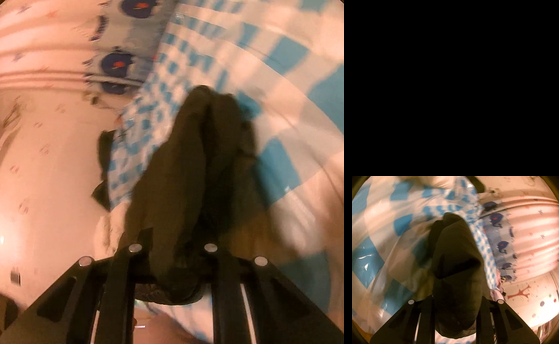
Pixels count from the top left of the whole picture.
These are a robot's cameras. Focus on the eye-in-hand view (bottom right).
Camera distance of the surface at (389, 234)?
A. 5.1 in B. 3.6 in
B
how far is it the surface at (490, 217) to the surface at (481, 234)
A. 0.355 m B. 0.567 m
A
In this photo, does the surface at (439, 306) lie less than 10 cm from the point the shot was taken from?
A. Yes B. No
A
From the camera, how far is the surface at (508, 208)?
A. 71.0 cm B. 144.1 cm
A
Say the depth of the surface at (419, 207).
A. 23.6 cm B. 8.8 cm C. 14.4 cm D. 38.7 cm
C
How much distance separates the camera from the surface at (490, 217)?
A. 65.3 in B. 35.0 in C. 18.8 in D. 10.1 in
B
